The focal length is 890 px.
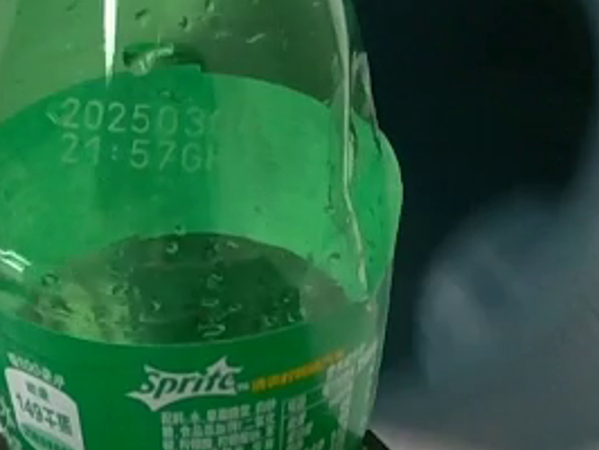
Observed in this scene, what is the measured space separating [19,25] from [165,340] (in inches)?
1.28

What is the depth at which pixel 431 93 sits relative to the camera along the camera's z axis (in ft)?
1.54

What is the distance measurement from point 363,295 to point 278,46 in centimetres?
2.8

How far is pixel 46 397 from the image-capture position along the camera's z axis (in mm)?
91

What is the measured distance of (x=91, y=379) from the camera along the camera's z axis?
0.09 meters

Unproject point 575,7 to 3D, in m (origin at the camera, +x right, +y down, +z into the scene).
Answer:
(0.102, -0.080, 0.348)

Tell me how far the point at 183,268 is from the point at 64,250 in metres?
0.01

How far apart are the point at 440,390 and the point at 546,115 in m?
0.24

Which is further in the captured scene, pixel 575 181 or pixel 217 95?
pixel 575 181

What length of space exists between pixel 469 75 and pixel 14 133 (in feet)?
1.29

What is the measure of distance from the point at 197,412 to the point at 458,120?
0.41m

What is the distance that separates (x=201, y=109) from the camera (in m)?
0.08

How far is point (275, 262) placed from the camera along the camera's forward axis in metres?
0.09

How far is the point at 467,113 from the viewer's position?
480 mm

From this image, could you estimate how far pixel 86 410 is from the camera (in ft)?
0.29

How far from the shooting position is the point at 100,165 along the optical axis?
0.08m

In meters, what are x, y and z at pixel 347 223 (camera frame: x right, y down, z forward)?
(0.005, 0.000, 0.091)

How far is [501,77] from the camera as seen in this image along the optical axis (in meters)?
0.46

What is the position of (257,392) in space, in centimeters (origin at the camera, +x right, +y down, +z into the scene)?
(-0.4, 1.7, 9.0)
